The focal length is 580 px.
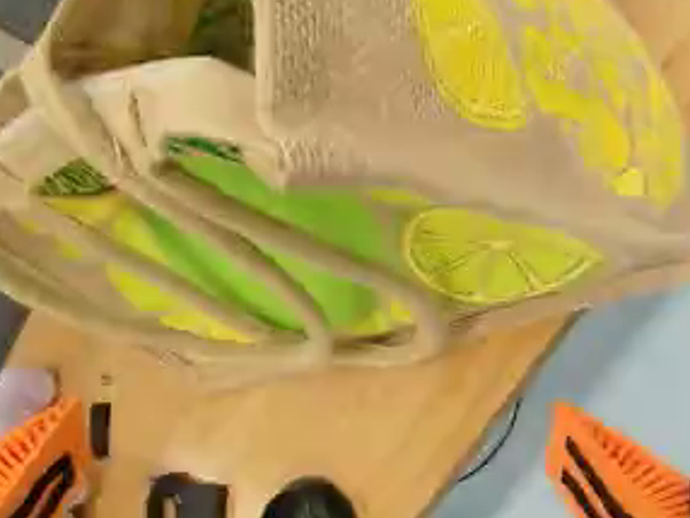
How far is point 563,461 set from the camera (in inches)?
6.66

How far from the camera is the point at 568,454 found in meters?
0.165

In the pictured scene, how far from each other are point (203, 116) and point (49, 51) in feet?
0.327

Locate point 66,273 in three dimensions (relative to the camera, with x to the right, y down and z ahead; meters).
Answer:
(-0.183, 0.009, 0.368)

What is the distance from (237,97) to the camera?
163 mm

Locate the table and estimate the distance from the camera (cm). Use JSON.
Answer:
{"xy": [392, 420], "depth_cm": 43.4}

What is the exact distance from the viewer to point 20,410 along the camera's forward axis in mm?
639

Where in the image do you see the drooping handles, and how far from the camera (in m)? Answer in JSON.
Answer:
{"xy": [293, 350], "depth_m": 0.412}

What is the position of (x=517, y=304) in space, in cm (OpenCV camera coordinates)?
(11.2, 3.0, 38.1)

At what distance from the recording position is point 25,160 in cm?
29.0

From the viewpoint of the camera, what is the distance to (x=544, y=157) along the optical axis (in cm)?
18.7

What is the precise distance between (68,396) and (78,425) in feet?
1.980

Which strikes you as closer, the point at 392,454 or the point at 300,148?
the point at 300,148

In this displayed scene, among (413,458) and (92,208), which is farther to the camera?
(413,458)

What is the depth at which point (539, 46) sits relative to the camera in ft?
0.650

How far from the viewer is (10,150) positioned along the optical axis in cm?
28.6

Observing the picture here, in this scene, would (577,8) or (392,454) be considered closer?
(577,8)

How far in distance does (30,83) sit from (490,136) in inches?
7.36

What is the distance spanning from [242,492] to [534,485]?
0.712 metres
